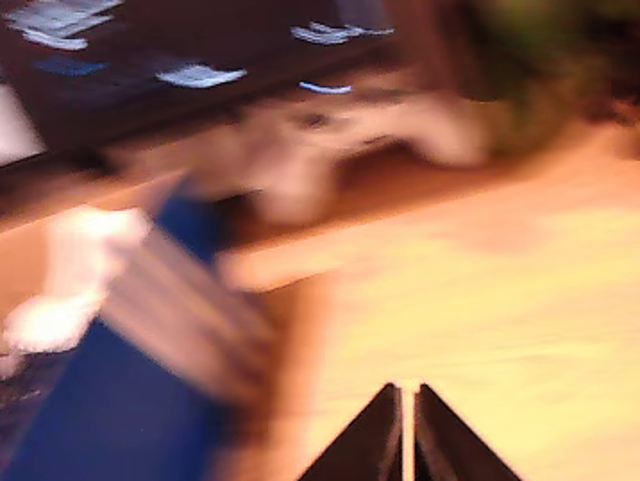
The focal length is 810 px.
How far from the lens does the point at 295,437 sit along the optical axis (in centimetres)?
38.7

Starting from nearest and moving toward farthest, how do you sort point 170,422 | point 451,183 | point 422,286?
point 170,422
point 422,286
point 451,183

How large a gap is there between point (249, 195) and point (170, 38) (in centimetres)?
22.0

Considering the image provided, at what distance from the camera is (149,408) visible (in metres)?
0.34

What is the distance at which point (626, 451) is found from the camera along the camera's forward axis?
0.974 ft

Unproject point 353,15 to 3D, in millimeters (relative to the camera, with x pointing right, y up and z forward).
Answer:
(18, 120, 430)

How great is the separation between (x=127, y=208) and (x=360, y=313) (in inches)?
5.43

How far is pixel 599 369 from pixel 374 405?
0.25m

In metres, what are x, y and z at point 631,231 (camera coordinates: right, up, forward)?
(0.164, 0.005, 0.415)

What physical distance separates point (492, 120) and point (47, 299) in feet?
1.00

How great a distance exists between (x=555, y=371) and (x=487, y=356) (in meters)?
0.04

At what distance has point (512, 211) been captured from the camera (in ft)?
1.59

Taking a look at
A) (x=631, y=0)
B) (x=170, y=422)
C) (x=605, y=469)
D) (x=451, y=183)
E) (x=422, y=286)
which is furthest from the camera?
(x=451, y=183)

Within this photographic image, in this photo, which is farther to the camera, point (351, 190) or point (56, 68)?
point (351, 190)

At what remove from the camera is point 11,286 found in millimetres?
497

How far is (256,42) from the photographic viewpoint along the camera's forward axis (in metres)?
0.45

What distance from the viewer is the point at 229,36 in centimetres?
45.6

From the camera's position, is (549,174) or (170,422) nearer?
(170,422)

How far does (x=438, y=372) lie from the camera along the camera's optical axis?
382mm

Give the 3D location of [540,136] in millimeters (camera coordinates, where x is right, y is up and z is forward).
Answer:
(139, 66, 502)

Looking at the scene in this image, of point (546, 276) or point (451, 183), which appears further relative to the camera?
point (451, 183)

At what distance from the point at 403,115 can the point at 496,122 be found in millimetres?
68

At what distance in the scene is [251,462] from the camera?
38.5 cm
